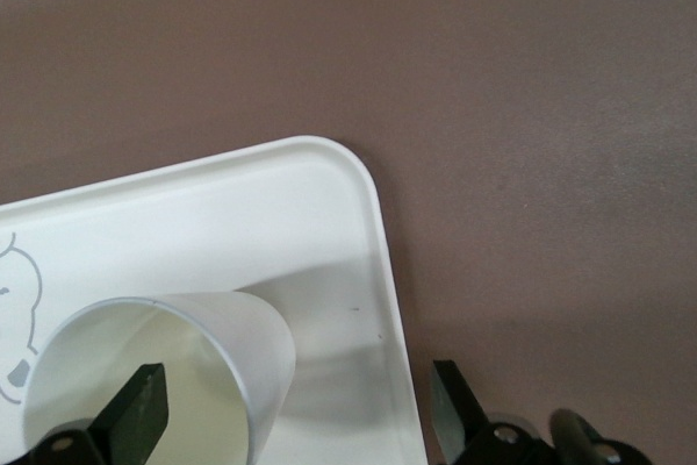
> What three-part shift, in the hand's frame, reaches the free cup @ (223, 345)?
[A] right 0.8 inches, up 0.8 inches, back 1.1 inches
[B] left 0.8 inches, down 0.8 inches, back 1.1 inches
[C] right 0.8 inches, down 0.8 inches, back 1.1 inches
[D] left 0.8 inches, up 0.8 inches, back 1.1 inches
D
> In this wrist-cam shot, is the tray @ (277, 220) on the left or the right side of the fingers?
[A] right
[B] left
B
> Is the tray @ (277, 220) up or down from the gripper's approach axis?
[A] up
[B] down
A
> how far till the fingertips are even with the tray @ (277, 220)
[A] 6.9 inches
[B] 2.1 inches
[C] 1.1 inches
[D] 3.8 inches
B
